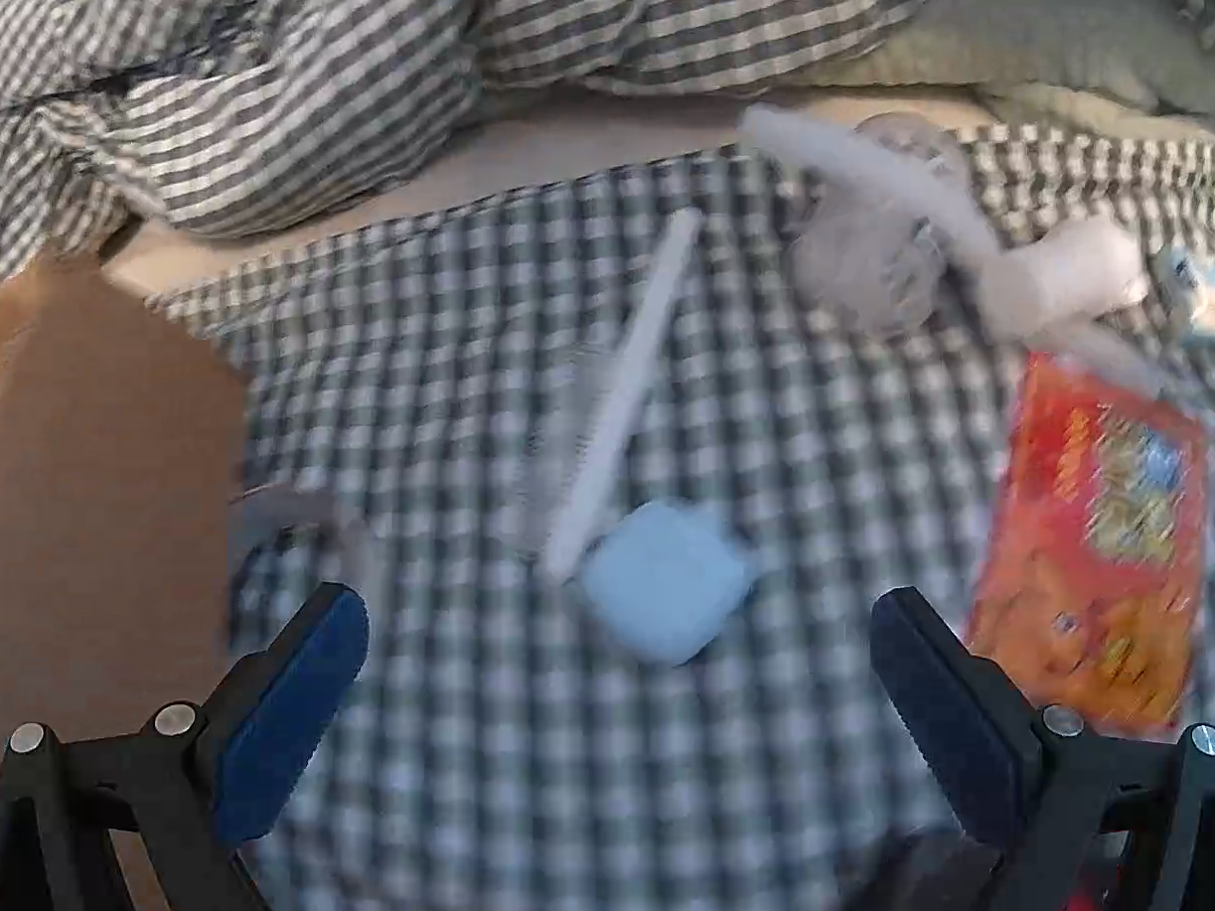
[request] The tape roll doesn't move. Which way, right or left, does the pillow at pixel (1037, 35) need to travel in the image to reach it?
[reply] Left.
[request] Getting the orange packet to the pale blue case at pixel (668, 593) means moving it which way on screen, right or left?
[reply] Left.
[request] The location of the white comb at pixel (630, 373): how do I move the orange packet at pixel (1092, 531) there, using the camera's left/right, up/down and forward/back? Use inches.
[reply] Left by 6.6 in; up by 2.3 in; forward by 2.7 in.
[request] On screen, relative to the orange packet, is the white hand fan up or down?
[reply] Up.
